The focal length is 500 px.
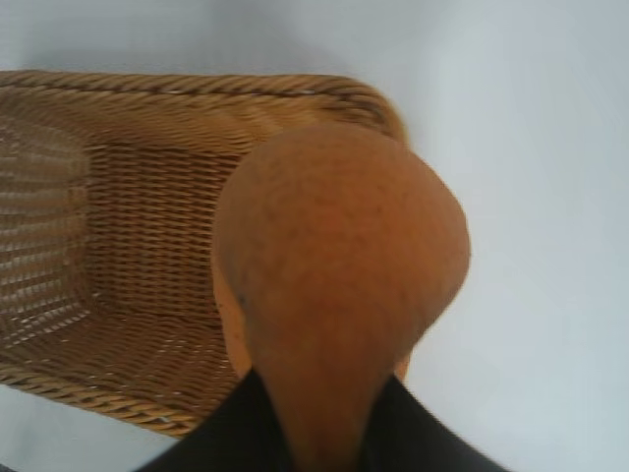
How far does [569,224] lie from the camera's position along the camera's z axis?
0.276m

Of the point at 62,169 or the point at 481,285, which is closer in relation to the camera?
the point at 481,285

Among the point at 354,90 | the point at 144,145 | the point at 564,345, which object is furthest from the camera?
the point at 144,145

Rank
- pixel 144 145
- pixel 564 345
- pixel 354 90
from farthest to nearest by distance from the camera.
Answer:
pixel 144 145 > pixel 564 345 > pixel 354 90

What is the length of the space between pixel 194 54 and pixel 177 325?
19.0cm

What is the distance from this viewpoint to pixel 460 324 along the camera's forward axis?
296mm

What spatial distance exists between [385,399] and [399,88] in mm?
249

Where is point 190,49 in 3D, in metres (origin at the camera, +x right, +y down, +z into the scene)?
(-0.088, -0.124, 0.350)

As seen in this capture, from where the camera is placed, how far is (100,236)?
377mm

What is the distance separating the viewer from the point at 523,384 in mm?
287

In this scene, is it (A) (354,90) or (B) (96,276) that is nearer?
(A) (354,90)

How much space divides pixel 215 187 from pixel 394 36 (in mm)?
151

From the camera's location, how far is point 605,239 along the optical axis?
0.889 feet

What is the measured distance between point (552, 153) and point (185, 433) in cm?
26.2

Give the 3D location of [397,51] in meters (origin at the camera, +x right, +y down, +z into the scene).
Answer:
(0.049, -0.107, 0.305)

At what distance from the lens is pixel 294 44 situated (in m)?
0.328

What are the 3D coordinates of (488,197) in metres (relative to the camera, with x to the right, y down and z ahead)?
(0.099, -0.018, 0.288)

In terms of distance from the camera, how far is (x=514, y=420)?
0.949 ft

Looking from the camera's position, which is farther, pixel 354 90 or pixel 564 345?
pixel 564 345

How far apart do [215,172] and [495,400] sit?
22.6cm

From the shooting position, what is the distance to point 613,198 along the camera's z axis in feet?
0.882

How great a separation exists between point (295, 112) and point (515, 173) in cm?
12.9

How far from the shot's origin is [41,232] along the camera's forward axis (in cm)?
35.9
